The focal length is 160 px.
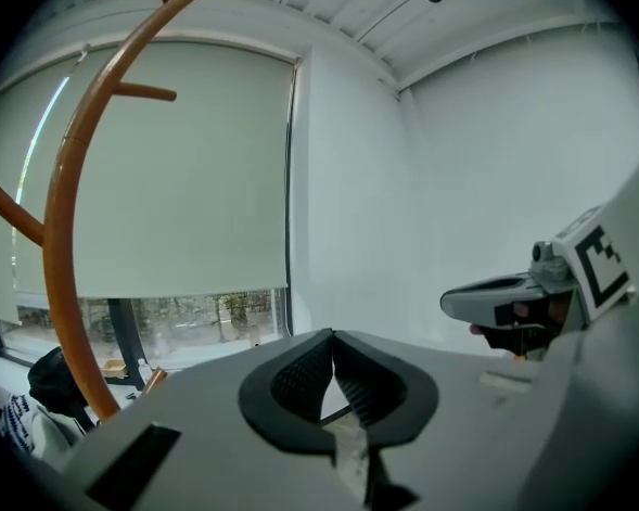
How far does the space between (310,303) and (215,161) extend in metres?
0.84

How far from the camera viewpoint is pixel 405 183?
1151 millimetres

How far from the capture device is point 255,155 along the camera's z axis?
768 millimetres

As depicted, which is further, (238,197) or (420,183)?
(420,183)

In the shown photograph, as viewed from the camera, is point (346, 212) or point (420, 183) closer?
point (346, 212)

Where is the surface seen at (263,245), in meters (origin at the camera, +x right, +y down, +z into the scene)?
(-0.285, -0.049, 0.803)

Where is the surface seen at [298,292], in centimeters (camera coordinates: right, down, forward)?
(-10.7, 19.1, 83.0)

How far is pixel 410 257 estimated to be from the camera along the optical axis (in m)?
1.17

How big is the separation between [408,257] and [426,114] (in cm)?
138.3

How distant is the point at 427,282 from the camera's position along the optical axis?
1235mm

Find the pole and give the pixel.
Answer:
(61, 230)

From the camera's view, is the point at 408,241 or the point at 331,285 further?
the point at 408,241

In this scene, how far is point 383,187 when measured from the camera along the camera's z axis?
1002mm

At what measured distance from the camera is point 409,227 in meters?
1.17

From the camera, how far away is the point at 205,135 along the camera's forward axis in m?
0.63

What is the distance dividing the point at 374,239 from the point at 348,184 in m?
0.36

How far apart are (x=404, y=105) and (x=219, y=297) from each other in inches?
93.03

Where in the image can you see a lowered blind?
(163, 180)

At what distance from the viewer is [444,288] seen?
1.12 meters
